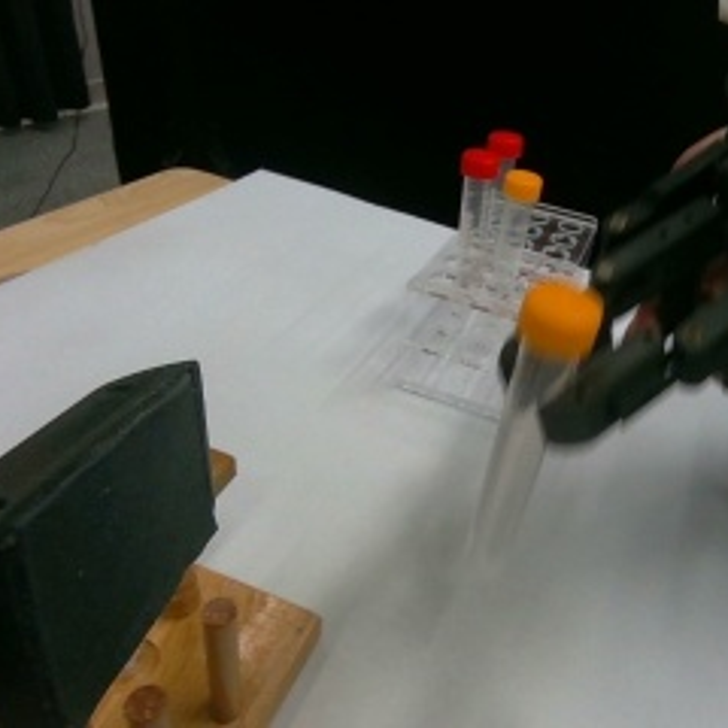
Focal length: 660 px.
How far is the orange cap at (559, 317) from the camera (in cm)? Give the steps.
Actual span ≈ 2.0 cm
Opposite edges: (547, 356), (571, 284)
Span in the image = √((571 - 547)² + (356 - 284)²) = 76 px
Depth = focal length × actual span / span in the image = 660 × 2.0 / 76 = 17.4 cm
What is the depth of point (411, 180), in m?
1.163
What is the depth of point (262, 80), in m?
1.271
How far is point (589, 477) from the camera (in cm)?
35.8
